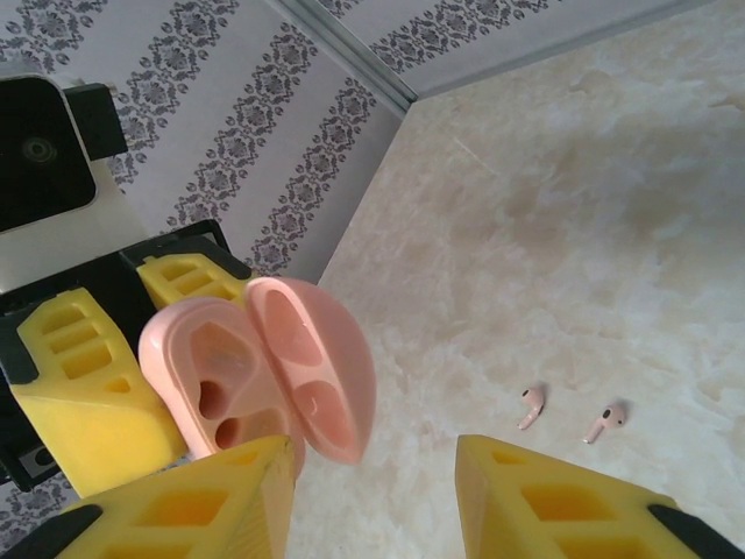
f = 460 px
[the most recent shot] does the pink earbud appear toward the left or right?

right

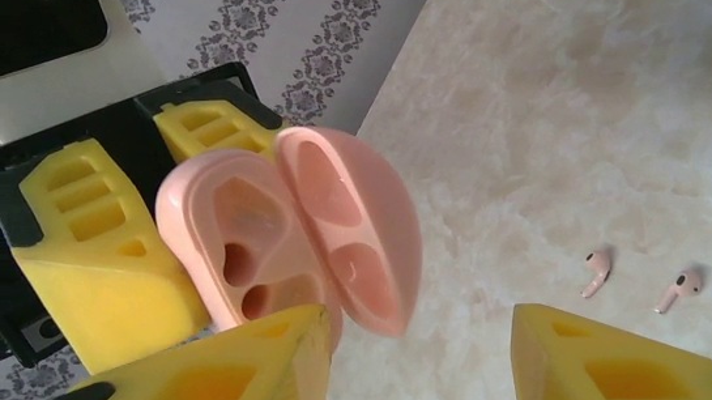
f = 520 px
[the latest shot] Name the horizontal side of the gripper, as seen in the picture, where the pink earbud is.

right

